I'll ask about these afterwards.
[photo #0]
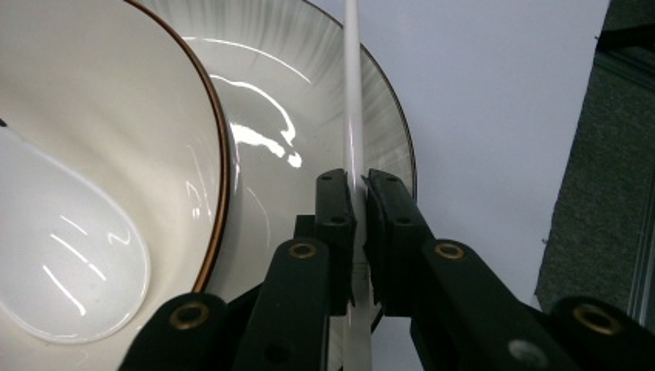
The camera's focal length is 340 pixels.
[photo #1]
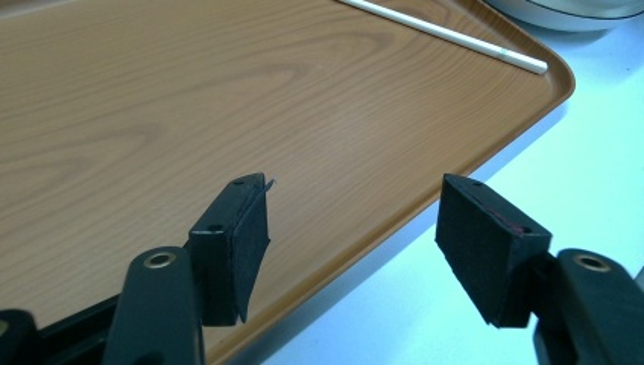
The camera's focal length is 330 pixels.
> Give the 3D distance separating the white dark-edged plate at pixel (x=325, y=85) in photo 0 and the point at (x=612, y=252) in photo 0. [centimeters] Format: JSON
{"value_cm": 99.3}
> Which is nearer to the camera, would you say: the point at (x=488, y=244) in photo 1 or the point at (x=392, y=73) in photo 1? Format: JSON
{"value": "point at (x=488, y=244) in photo 1"}
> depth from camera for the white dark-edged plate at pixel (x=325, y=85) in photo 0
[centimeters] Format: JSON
{"value_cm": 14.2}
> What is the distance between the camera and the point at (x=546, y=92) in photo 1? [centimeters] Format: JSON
{"value_cm": 24.2}
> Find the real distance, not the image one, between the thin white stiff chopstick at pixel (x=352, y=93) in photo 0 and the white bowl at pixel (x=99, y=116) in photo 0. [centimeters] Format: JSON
{"value_cm": 9.0}
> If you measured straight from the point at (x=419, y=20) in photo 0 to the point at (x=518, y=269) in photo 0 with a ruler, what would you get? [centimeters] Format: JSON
{"value_cm": 13.3}
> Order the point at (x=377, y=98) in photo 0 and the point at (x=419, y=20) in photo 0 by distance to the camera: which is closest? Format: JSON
{"value": "point at (x=377, y=98) in photo 0"}
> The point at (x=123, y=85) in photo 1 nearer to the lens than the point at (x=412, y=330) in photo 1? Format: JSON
{"value": false}
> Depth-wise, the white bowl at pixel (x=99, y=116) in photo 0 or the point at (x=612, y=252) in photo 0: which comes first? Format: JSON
{"value": "white bowl at pixel (x=99, y=116) in photo 0"}
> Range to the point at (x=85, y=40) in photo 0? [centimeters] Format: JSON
{"value_cm": 9.8}
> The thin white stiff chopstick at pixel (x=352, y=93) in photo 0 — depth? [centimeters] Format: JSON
{"value_cm": 10.7}
